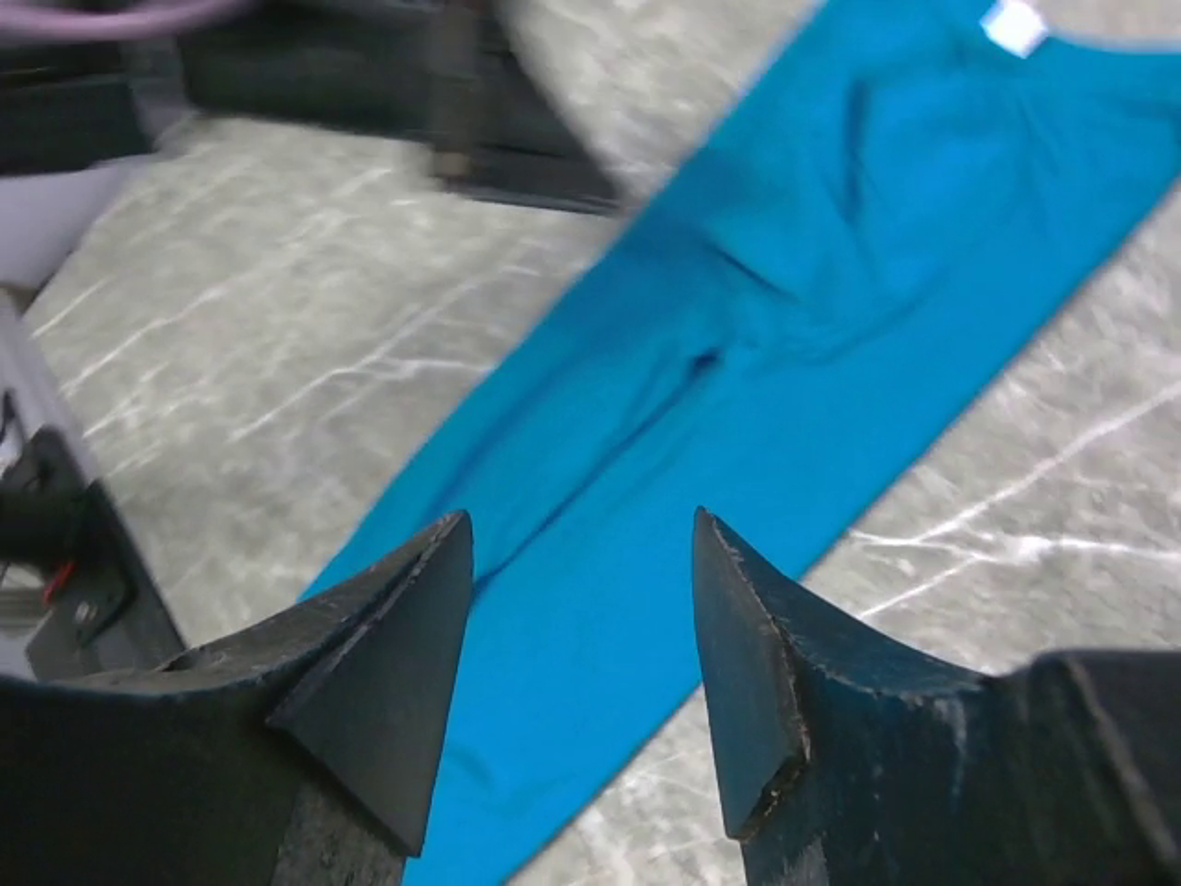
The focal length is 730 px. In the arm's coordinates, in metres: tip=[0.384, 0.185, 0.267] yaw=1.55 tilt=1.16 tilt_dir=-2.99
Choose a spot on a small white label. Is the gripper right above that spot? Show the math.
Small white label: pixel (1015, 26)
Going straight down, the gripper lands at: (775, 588)
Gap right in the image ≈ 0.147 m
Gap up in the image ≈ 0.296 m
Image right, in the arm's axes = (cos(yaw), sin(yaw)) = (cos(1.55), sin(1.55)) = (0.021, 1.000)
Image up, in the arm's axes = (-sin(yaw), cos(yaw)) = (-1.000, 0.021)
Move = gap right × image right + gap up × image up = 0.147 × (0.021, 1.000) + 0.296 × (-1.000, 0.021) = (-0.293, 0.153) m
New position = tip + move = (0.384, 0.185) + (-0.293, 0.153) = (0.091, 0.338) m
Distance to move = √((-0.293)² + 0.153²) = 0.331 m
Lined up (within 0.02 m)? 0.331 ≥ 0.02, so no
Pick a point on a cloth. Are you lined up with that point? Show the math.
Cloth: pixel (916, 185)
Going straight down, the gripper lands at: (775, 588)
Gap right in the image ≈ 0.088 m
Gap up in the image ≈ 0.210 m
Image right, in the arm's axes = (cos(yaw), sin(yaw)) = (cos(1.55), sin(1.55)) = (0.021, 1.000)
Image up, in the arm's axes = (-sin(yaw), cos(yaw)) = (-1.000, 0.021)
Move = gap right × image right + gap up × image up = 0.088 × (0.021, 1.000) + 0.210 × (-1.000, 0.021) = (-0.208, 0.092) m
New position = tip + move = (0.384, 0.185) + (-0.208, 0.092) = (0.176, 0.277) m
Distance to move = √((-0.208)² + 0.092²) = 0.227 m
Lined up (within 0.02 m)? 0.227 ≥ 0.02, so no
